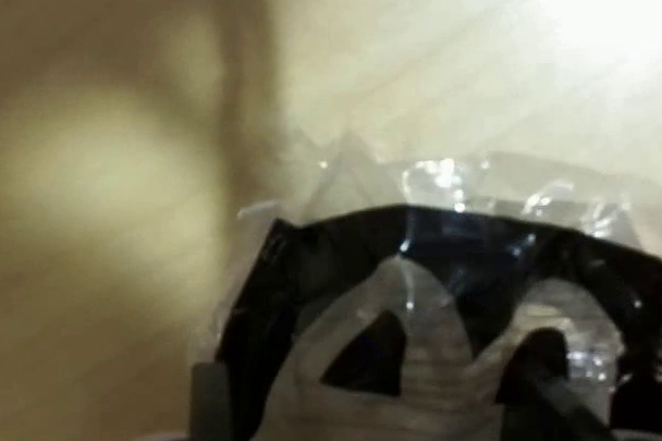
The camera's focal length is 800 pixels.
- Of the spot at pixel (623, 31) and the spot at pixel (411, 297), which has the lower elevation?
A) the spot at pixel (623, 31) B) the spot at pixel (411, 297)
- A)
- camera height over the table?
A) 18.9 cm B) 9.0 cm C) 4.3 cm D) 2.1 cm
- A)
